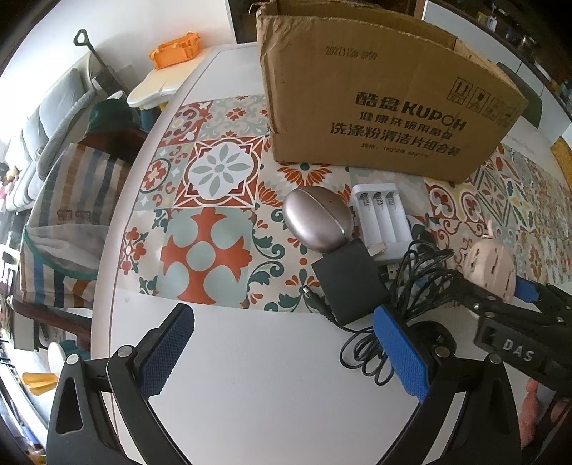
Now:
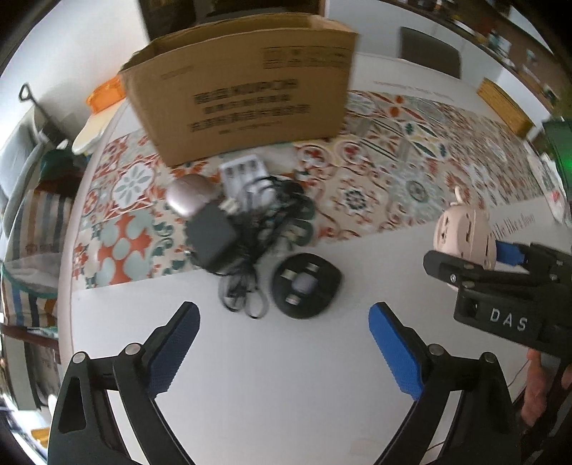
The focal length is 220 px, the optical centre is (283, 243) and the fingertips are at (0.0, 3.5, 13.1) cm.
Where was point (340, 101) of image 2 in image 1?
[484, 156]
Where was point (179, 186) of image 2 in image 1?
[304, 200]
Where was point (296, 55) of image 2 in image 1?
[479, 99]
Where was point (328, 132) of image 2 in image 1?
[458, 178]
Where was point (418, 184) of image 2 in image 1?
[513, 255]
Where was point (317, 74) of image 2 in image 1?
[484, 126]
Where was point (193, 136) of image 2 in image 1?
[330, 137]
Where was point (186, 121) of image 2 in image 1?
[332, 118]
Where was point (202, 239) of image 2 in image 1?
[343, 289]
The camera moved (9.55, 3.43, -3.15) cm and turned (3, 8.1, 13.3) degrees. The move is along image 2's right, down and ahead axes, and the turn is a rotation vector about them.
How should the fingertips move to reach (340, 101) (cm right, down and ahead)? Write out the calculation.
In image 1: (484, 156)
Lens distortion: too large to triangulate
Estimated depth ≈ 20.2 cm
Right of the camera ≈ 6.3 cm
Down from the camera ≈ -15.8 cm
Offset = (right, down, depth) - fingertips = (6.3, -15.8, 20.2) - (0.0, 3.5, 13.1) = (6.3, -19.3, 7.1) cm
Between the fingers? no
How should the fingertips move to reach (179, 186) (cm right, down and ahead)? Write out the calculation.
In image 1: (304, 200)
Lens distortion: too large to triangulate
Estimated depth ≈ 20.2 cm
Right of the camera ≈ -10.7 cm
Down from the camera ≈ -5.8 cm
Offset = (right, down, depth) - fingertips = (-10.7, -5.8, 20.2) - (0.0, 3.5, 13.1) = (-10.7, -9.3, 7.1) cm
Between the fingers? no
